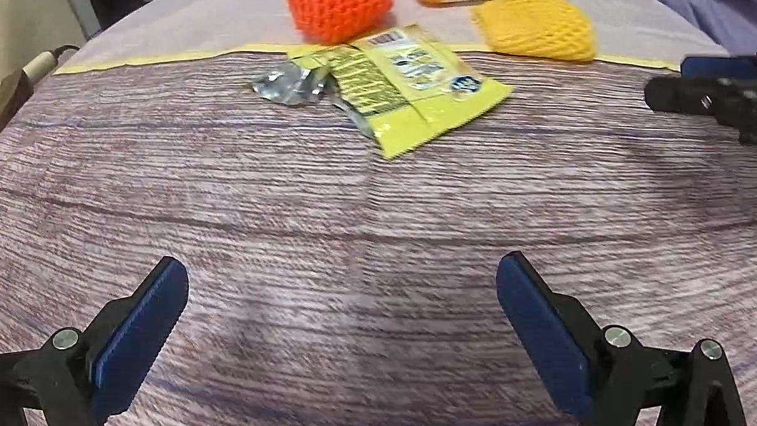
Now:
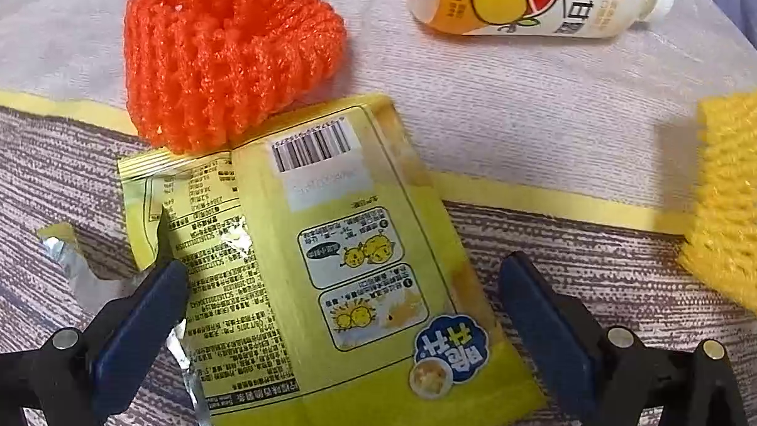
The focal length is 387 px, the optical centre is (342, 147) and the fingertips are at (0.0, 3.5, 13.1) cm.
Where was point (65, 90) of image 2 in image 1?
[223, 45]
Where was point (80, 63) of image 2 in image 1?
[224, 35]
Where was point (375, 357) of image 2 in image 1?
[434, 90]
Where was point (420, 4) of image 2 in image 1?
out of view
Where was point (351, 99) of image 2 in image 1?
[398, 25]
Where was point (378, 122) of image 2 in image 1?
[411, 30]
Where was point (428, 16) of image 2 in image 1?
out of view
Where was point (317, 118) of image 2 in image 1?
[385, 31]
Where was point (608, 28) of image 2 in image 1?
out of view
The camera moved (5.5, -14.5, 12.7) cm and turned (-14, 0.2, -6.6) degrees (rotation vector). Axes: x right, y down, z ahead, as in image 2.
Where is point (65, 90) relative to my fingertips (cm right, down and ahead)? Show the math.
In image 1: (223, 45)
Lens distortion: large, but it mostly cancels out here
Corrected for the turn = (223, 45) rotated by (14, -0.2, 6.6) degrees = (228, -81)
Shift in y = -81 - 90 = -171 px
Pixels from centre = -81 - 147 = -228 px
Depth = (focal length × move down - pixels from centre × move ahead) / shift = (387 × (-14.5) - (-228) × 12.7) / (-171) = (-5611.5 - (-2895.6)) / (-171) = -2715.9 / (-171) = 15.9 cm
Right of the camera ≈ -14.2 cm
Down from the camera ≈ -2.9 cm
From the fingertips = (right, down, depth) - fingertips = (-14.2, -2.9, 15.9) - (0.0, 3.5, 13.1) = (-14.2, -6.4, 2.8) cm
Is that point where the fingertips would close? no
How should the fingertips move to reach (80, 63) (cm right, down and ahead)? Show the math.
In image 1: (224, 35)
Lens distortion: too large to triangulate
Estimated depth ≈ 16.7 cm
Right of the camera ≈ -13.9 cm
Down from the camera ≈ -4.5 cm
From the fingertips = (right, down, depth) - fingertips = (-13.9, -4.5, 16.7) - (0.0, 3.5, 13.1) = (-13.9, -8.0, 3.6) cm
Is that point where the fingertips would close? no
